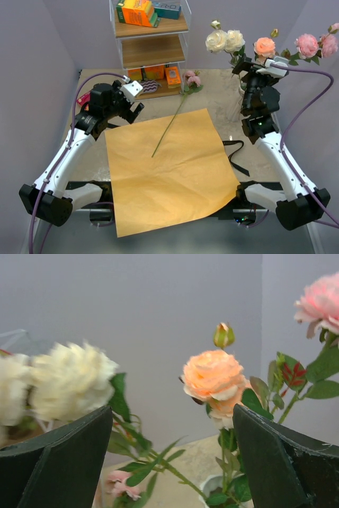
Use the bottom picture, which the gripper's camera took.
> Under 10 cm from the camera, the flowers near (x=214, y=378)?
No
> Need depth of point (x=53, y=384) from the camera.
Roughly 15.7 cm
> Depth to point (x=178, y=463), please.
Roughly 66.3 cm
